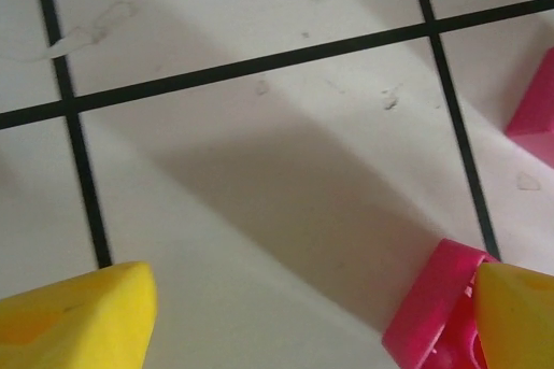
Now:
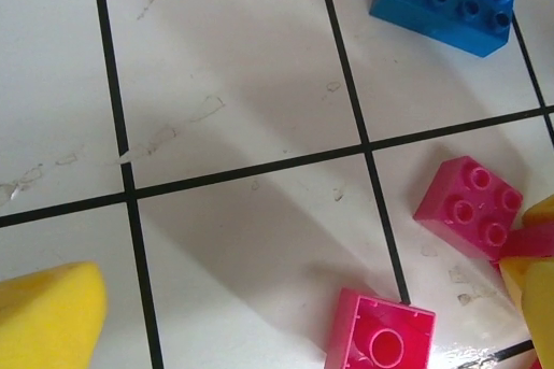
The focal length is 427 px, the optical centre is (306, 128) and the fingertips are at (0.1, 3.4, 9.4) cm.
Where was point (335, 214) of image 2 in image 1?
[385, 129]
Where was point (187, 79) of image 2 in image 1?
out of view
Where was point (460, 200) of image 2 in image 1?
out of view
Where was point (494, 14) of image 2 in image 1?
out of view
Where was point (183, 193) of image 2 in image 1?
[151, 101]
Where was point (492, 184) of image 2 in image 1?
out of view
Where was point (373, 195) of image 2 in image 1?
[444, 99]
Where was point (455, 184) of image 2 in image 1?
out of view
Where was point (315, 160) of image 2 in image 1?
[353, 49]
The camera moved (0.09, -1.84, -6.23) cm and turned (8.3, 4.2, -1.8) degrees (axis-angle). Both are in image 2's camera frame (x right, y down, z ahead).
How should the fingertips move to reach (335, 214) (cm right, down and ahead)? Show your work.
Same point in image 1: (385, 129)
Lens distortion: small
With the camera's turn undone = (385, 129) rotated by (-8.3, -4.2, 1.8) degrees = (353, 193)
Disparity in y = 193 - 214 = -21 px
Pixels from centre = 193 - 128 = 65 px
Depth = (focal length * move down - pixels from centre * move ahead) / disparity = (427 * (-1.84) - 65 * (-6.23)) / (-21) = (-785.68 - (-404.95)) / (-21) = -380.73 / (-21) = 18.1 cm
Right of the camera = (x - centre x) * depth / focal length = (335 - 306) * 18.1 / 427 = 1.2 cm
Down from the camera = (y - centre y) * depth / focal length = (214 - 128) * 18.1 / 427 = 3.6 cm
Offset = (right, down, depth) - fingertips = (1.2, 3.6, 18.1) - (0.1, 3.4, 9.4) = (1.1, 0.2, 8.7) cm
Between the fingers? no
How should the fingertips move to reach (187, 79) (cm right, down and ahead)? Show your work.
Same point in image 1: out of view, so can't triangulate
Estimated depth ≈ 17.9 cm
Right of the camera = (x - centre x) * depth / focal length = (187 - 306) * 17.9 / 427 = -5.0 cm
Down from the camera = (y - centre y) * depth / focal length = (79 - 128) * 17.9 / 427 = -2.1 cm
Offset = (right, down, depth) - fingertips = (-5.0, -2.1, 17.9) - (0.1, 3.4, 9.4) = (-5.1, -5.5, 8.5) cm
Between the fingers? no
